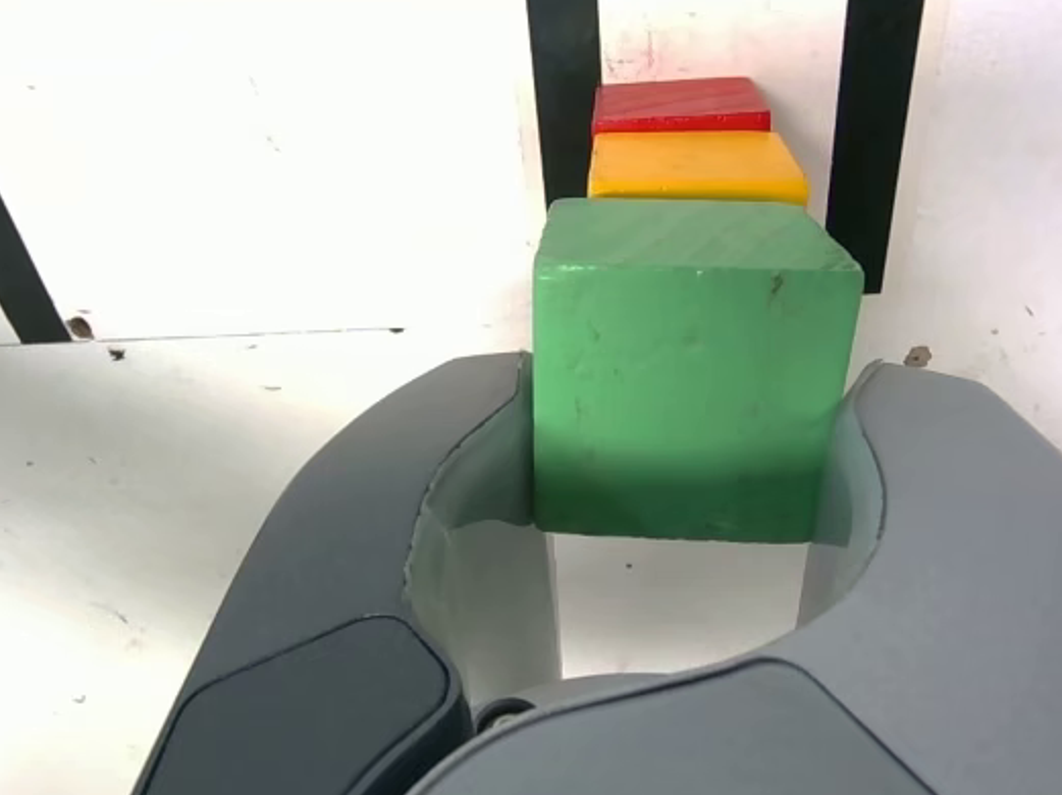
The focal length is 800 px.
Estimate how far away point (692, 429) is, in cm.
10.2
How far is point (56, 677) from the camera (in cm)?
38.8
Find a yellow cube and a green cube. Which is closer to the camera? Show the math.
Yellow cube: pixel (696, 166), depth ~ 14.8 cm
Green cube: pixel (692, 363), depth ~ 9.8 cm
Depths: 9.8 < 14.8
Closer to the camera: green cube
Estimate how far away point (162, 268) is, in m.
0.254
